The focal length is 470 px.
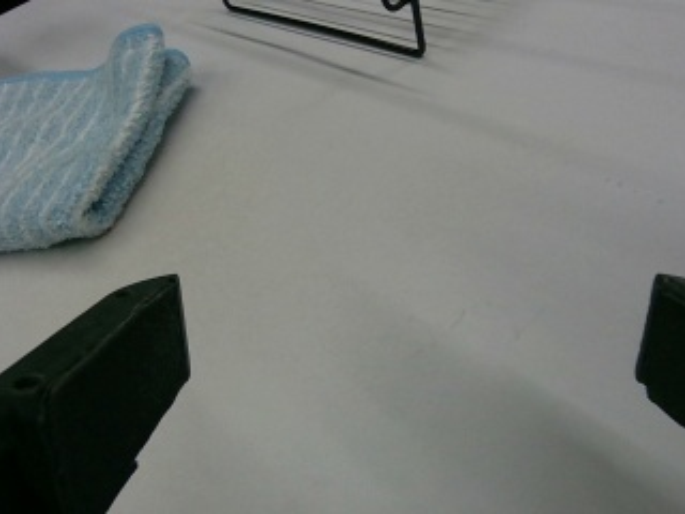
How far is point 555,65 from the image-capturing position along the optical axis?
222 mm

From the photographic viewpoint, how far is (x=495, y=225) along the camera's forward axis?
0.171m

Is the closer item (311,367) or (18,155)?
(311,367)

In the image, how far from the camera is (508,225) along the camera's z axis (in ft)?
0.557

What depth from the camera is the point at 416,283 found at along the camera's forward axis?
0.165m

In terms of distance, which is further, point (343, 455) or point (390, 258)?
point (390, 258)

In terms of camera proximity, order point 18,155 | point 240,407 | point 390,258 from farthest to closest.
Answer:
point 18,155, point 390,258, point 240,407

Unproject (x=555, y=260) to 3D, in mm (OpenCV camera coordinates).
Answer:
(73, 1, 156)

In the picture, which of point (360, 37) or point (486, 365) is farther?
point (360, 37)

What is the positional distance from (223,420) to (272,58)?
0.232 meters

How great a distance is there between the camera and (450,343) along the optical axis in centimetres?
14.7

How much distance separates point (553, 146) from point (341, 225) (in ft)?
0.310

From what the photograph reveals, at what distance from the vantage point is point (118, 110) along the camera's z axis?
25.3cm

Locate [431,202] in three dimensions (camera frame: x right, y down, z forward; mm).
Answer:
(36, -22, 188)

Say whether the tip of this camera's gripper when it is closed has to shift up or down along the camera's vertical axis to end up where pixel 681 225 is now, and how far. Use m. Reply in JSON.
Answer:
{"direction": "up", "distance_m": 0.019}

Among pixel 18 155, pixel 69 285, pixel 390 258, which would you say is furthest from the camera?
pixel 18 155

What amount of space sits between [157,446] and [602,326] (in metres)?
0.145

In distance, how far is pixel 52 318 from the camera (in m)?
0.202

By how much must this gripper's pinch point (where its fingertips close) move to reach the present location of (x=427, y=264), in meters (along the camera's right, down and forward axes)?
(0.016, -0.006, 0.057)

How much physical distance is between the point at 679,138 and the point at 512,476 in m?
0.147

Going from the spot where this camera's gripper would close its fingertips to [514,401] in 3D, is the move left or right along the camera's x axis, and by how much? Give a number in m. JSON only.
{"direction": "right", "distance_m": 0.035}

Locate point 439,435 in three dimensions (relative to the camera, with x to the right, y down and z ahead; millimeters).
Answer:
(28, 51, 131)

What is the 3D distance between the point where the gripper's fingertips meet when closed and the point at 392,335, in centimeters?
4.6

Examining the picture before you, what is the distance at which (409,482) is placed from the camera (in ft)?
0.409

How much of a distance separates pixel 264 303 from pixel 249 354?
2.1cm

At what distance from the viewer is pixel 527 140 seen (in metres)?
0.195
